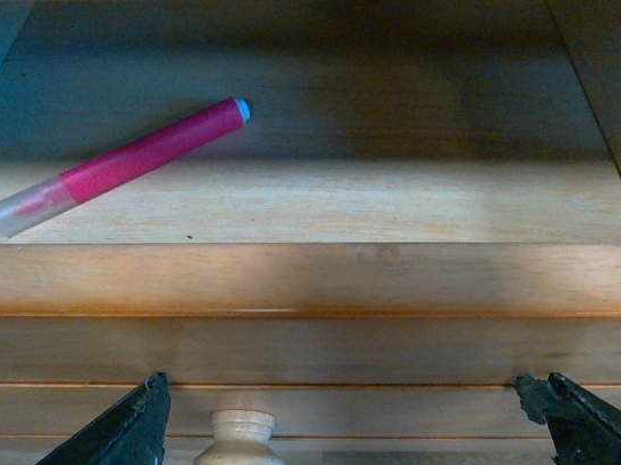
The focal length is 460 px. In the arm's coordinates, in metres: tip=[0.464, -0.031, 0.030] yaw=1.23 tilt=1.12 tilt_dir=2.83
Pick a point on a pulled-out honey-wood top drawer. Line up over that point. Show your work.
Pulled-out honey-wood top drawer: at (309, 282)
Going straight down, the gripper lands at: (345, 382)
Gap right in the picture ≈ -0.006 m
Gap up in the picture ≈ 0.003 m
Picture right, in the arm's axes = (cos(yaw), sin(yaw)) = (cos(1.23), sin(1.23)) = (0.334, 0.942)
Picture up, in the arm's axes = (-sin(yaw), cos(yaw)) = (-0.942, 0.334)
Move = gap right × picture right + gap up × picture up = -0.006 × (0.334, 0.942) + 0.003 × (-0.942, 0.334) = (-0.005, -0.005) m
Goal = tip + move = (0.464, -0.031) + (-0.005, -0.005) = (0.459, -0.036) m
Distance to move = √((-0.005)² + (-0.005)²) = 0.007 m
Lined up before moving (within 0.02 m)? 0.007 < 0.02, so yes
